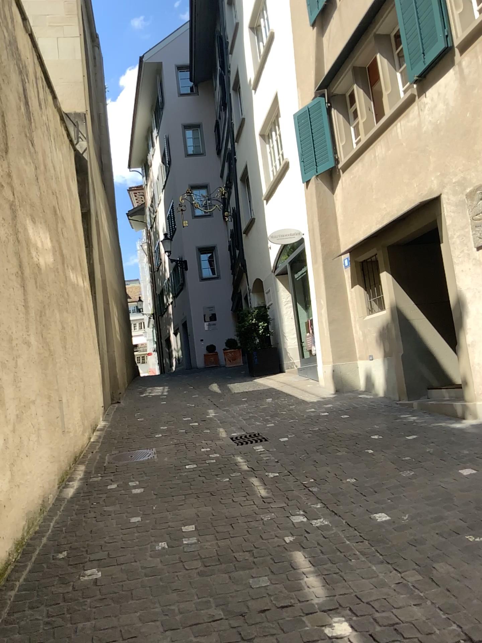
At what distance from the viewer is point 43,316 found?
4703mm

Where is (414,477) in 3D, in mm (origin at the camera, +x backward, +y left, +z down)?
(-4184, -1346, 1230)

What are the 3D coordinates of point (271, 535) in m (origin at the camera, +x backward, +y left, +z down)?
(-3.40, -0.19, 1.37)

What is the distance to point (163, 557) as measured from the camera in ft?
10.4

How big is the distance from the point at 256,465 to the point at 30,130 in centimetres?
368

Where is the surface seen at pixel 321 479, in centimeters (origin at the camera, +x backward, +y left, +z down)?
(-440, -65, 132)

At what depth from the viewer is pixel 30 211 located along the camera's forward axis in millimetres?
4648

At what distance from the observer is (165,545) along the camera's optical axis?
10.9ft

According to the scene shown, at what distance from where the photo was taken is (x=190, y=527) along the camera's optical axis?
11.8ft

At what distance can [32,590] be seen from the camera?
9.47ft

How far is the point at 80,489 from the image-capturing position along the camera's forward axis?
4516 mm

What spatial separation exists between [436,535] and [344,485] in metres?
1.08

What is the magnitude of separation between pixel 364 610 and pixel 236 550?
3.04 feet

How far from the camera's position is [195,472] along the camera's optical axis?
486 centimetres

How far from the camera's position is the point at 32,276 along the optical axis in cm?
447

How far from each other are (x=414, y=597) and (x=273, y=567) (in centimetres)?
76
